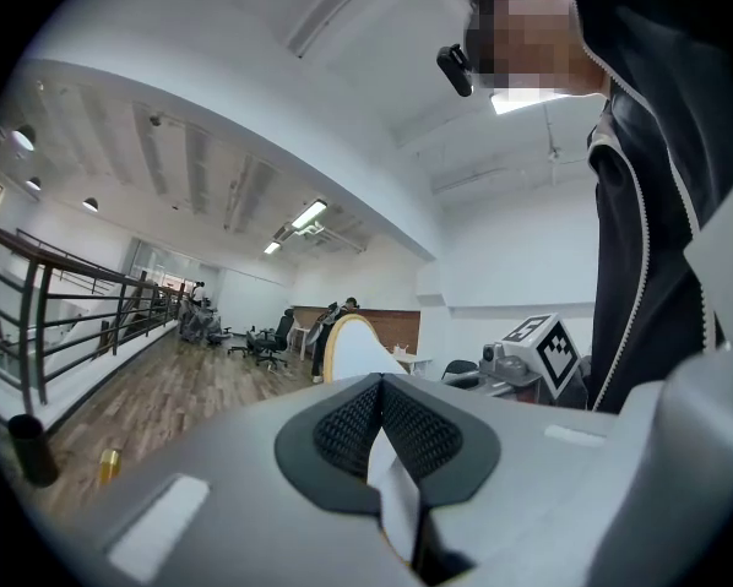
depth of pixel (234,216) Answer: Pixel (234,216) appears at a camera distance of 4.17 m.
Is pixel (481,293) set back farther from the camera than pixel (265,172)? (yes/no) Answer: no
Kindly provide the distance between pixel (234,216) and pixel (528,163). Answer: Measured in 3D, the distance from pixel (234,216) to pixel (528,163) is 6.18 m.
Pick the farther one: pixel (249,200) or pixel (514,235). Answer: Measured from the camera, the farther of pixel (249,200) and pixel (514,235) is pixel (249,200).
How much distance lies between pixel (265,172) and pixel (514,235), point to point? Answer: The segment joining pixel (265,172) and pixel (514,235) has a length of 4.12 m.
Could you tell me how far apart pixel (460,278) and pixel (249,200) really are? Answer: Measured in 3D, the distance from pixel (460,278) to pixel (249,200) is 4.67 m.
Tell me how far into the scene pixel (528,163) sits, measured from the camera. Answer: Along the camera's viewing axis, pixel (528,163) is 1.50 m out.
